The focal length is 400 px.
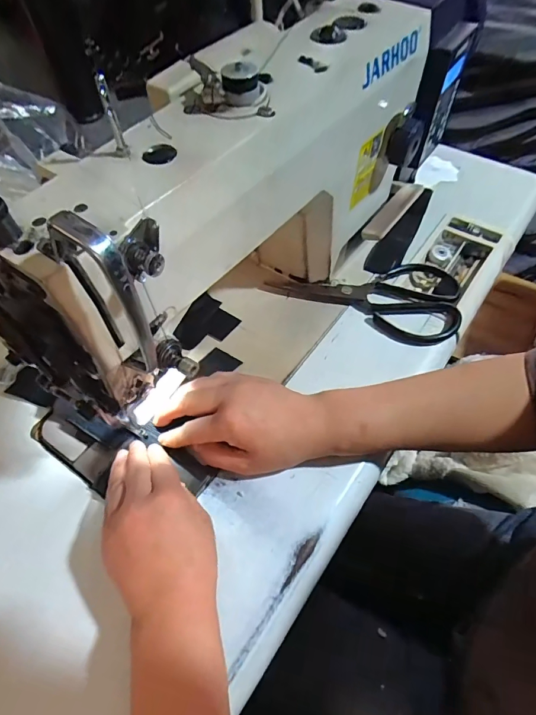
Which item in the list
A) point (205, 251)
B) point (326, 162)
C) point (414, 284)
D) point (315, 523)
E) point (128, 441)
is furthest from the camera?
point (414, 284)

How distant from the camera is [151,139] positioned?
27.8cm

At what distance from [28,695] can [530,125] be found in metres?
1.724

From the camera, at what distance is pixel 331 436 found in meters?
0.334

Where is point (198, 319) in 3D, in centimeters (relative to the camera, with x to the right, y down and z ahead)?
(-8.0, -3.8, 46.5)

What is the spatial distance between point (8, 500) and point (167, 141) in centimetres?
33.1

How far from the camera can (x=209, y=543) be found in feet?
0.934

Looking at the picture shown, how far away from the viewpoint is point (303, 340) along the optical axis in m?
0.464

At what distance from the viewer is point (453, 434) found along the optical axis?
33.8 cm

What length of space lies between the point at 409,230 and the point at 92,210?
439 mm

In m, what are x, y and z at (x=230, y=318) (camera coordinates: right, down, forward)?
(-0.045, -0.041, 0.477)

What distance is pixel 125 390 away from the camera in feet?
1.015

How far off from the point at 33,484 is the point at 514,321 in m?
0.949

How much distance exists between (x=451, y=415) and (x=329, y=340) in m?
0.161

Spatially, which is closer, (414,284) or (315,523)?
(315,523)

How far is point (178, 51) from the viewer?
0.822 metres

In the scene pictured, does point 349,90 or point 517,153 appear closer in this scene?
point 349,90

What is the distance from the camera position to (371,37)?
39.4 cm

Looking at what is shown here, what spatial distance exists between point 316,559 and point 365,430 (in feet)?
0.385

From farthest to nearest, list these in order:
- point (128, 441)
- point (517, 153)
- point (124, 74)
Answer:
point (517, 153), point (124, 74), point (128, 441)

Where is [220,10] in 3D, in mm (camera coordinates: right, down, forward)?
(-90, -628, 836)

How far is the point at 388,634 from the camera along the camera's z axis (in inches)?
15.12

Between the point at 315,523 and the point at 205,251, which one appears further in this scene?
the point at 315,523
